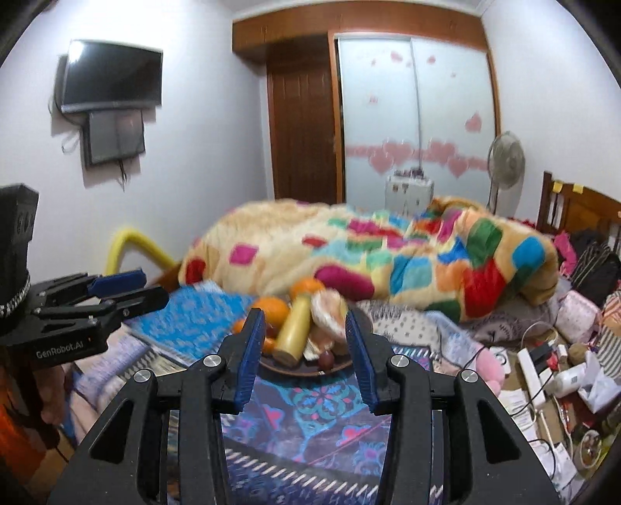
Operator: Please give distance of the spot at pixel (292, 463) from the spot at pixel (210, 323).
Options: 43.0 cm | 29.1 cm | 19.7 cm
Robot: 29.1 cm
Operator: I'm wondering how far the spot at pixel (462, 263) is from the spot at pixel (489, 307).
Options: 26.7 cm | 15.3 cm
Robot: 15.3 cm
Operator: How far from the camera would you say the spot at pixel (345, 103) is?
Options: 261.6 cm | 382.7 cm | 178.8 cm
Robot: 178.8 cm
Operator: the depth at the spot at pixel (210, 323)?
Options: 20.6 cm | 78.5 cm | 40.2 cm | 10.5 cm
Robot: 40.2 cm
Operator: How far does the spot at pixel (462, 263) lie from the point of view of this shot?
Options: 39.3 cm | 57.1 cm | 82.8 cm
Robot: 57.1 cm
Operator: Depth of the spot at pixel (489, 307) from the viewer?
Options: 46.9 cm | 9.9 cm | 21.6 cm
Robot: 46.9 cm
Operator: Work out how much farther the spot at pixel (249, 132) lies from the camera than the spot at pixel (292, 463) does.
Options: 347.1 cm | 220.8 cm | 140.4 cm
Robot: 220.8 cm
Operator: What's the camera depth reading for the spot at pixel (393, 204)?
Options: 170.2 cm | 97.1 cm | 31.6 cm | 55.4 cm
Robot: 170.2 cm
